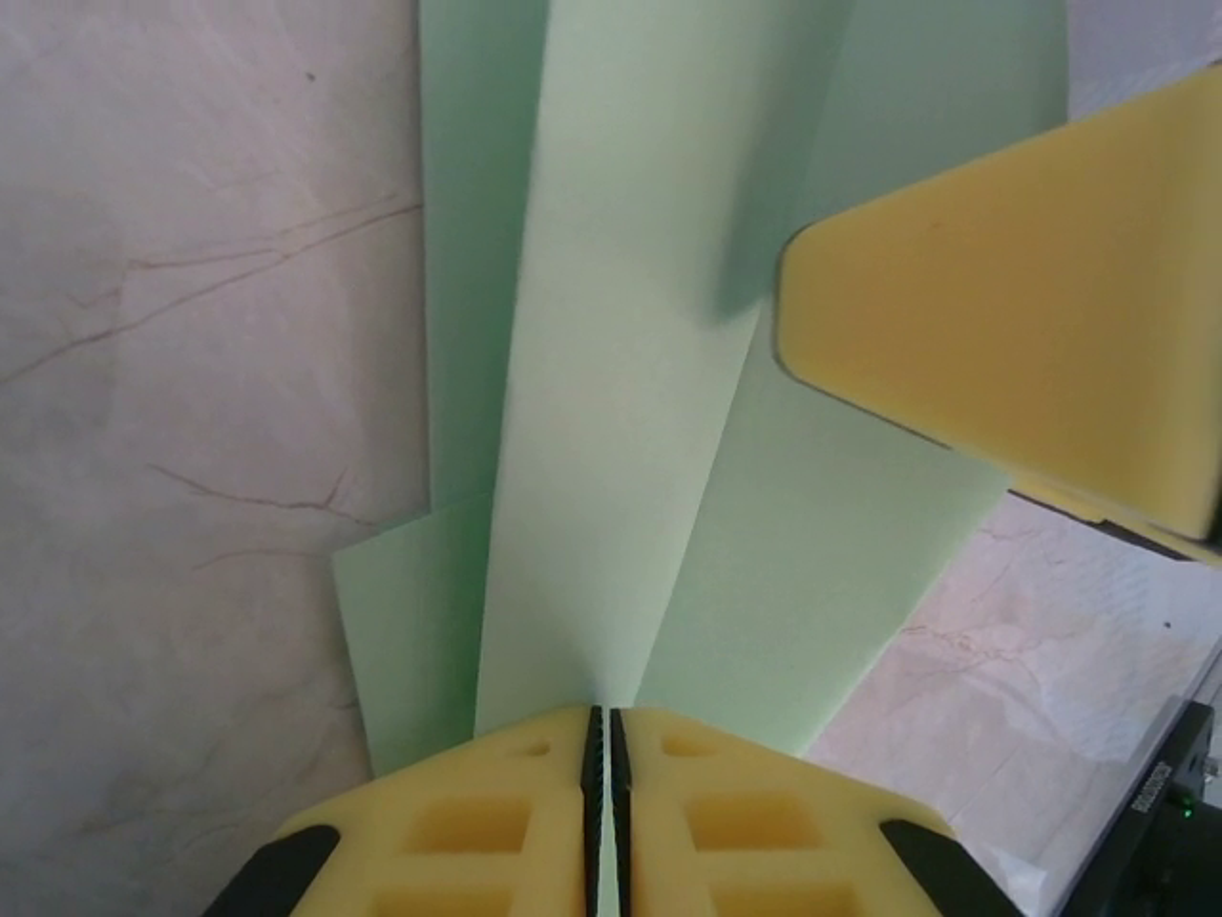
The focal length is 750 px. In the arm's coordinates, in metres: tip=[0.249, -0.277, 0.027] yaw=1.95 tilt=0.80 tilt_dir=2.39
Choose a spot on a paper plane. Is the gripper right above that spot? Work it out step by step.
Paper plane: pixel (631, 383)
Spot straight below the gripper: (553, 715)
Error right in the image: about 0.005 m
Error up in the image: about 0.044 m
Image right, in the arm's axes = (cos(yaw), sin(yaw)) = (cos(1.95), sin(1.95)) = (-0.370, 0.929)
Image up, in the arm's axes = (-sin(yaw), cos(yaw)) = (-0.929, -0.370)
Move = error right * image right + error up * image up = 0.005 * (-0.370, 0.929) + 0.044 * (-0.929, -0.370) = (-0.043, -0.012) m
Goal = tip + move = (0.249, -0.277) + (-0.043, -0.012) = (0.206, -0.289) m
Length of the move = sqrt((-0.043)^2 + (-0.012)^2) = 0.045 m
Lined up (within 0.02 m)? 0.045 >= 0.02, so no
